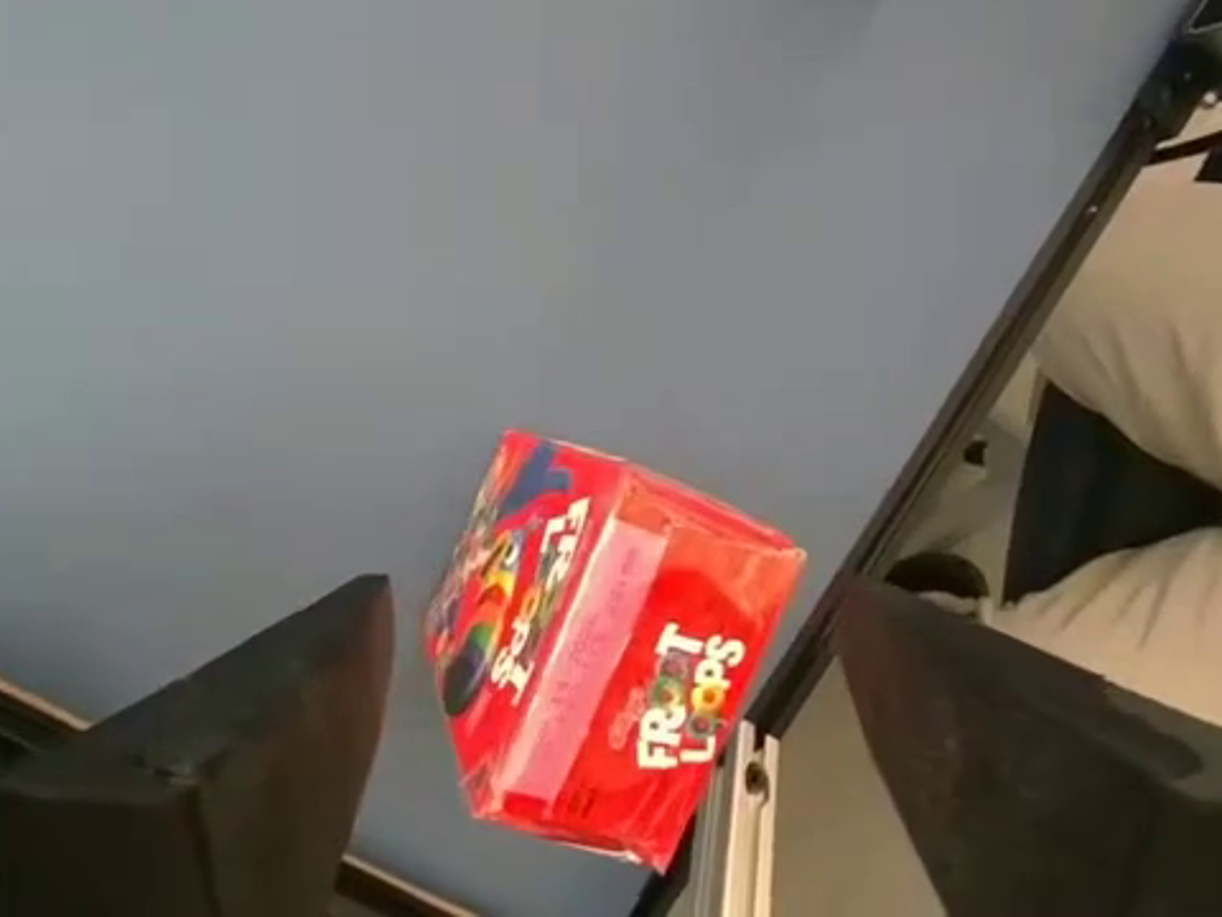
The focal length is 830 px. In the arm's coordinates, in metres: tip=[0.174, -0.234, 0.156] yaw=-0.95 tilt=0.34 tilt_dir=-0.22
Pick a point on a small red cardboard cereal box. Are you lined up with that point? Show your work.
Small red cardboard cereal box: pixel (602, 615)
Where the gripper would land: (453, 466)
Gap right in the picture ≈ 0.010 m
Gap up in the picture ≈ -0.013 m
Picture right, in the arm's axes = (cos(yaw), sin(yaw)) = (cos(-0.95), sin(-0.95)) = (0.582, -0.813)
Picture up, in the arm's axes = (-sin(yaw), cos(yaw)) = (0.813, 0.582)
Move = gap right × picture right + gap up × picture up = 0.010 × (0.582, -0.813) + (-0.013) × (0.813, 0.582) = (-0.005, -0.016) m
Goal = tip + move = (0.174, -0.234) + (-0.005, -0.016) = (0.169, -0.250) m
Distance to move = √((-0.005)² + (-0.016)²) = 0.017 m
Lined up (within 0.02 m)? 0.017 < 0.02, so yes
